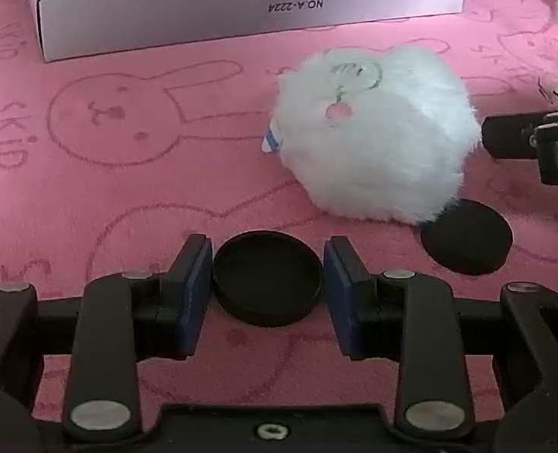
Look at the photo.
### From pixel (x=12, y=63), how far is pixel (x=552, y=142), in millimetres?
260 mm.

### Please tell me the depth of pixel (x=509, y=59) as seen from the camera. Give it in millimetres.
334 mm.

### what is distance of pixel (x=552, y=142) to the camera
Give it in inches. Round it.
7 in.

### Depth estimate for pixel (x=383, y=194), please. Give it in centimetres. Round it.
19 cm.

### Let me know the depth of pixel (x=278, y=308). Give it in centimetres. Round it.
16 cm.

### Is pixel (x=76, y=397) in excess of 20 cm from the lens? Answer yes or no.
No.

